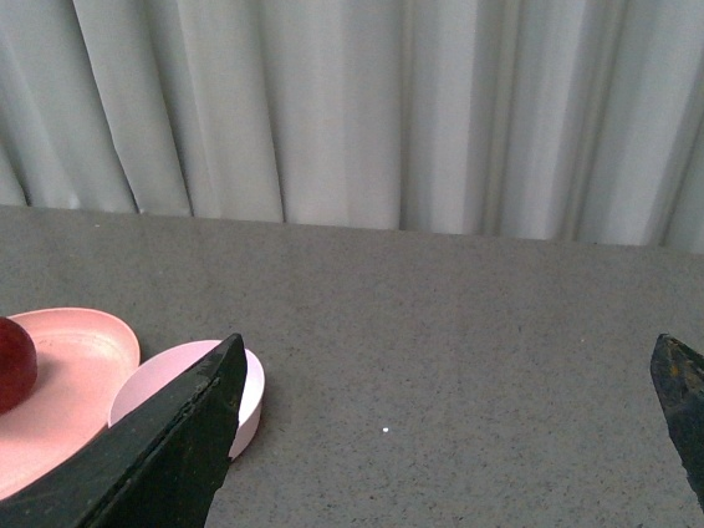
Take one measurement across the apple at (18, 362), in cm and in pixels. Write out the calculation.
True size ≈ 7.1 cm
Endpoints: (18, 325), (18, 404)
Size in the image = 404 - 325 = 79 px
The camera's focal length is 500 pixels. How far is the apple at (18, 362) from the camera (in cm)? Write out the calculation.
Depth = focal length × true size / size in the image = 500 × 7.1 / 79 = 44.9 cm
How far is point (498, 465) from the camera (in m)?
0.400
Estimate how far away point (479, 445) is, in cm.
41.6
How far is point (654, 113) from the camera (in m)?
0.620
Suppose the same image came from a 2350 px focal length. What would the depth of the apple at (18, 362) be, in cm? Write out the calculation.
Depth = focal length × true size / size in the image = 2350 × 7.1 / 79 = 211.2 cm
